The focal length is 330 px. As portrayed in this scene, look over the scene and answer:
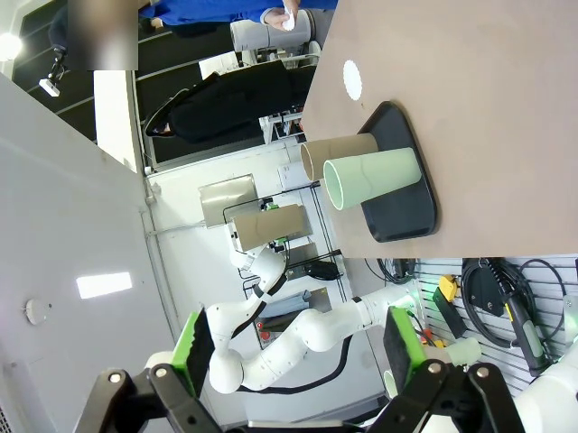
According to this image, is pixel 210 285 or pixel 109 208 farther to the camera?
pixel 210 285

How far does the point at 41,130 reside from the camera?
1.87 metres

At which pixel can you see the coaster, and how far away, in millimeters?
(351,79), 706 millimeters

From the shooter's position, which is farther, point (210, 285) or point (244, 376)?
point (210, 285)

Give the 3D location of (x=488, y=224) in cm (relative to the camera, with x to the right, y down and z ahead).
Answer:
(27.8, -0.1, 40.6)

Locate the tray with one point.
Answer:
(402, 194)

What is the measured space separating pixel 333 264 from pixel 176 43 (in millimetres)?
4022

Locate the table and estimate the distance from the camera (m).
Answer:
(489, 107), 0.339 m

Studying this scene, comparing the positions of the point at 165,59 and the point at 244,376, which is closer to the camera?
the point at 244,376

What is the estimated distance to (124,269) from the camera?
297.6 cm

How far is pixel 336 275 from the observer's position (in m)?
3.98

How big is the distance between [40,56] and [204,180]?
3.12 meters

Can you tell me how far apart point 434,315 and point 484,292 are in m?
0.30

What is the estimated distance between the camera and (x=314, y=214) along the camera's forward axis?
4328 mm

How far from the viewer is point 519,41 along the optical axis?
0.25 metres

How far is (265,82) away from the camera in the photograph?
240.8cm

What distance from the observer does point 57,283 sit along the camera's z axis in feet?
5.91

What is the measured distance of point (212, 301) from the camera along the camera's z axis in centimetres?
411.7

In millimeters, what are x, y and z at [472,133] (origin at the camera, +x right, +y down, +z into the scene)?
(246, -122, 386)

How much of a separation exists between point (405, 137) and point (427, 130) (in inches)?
2.68
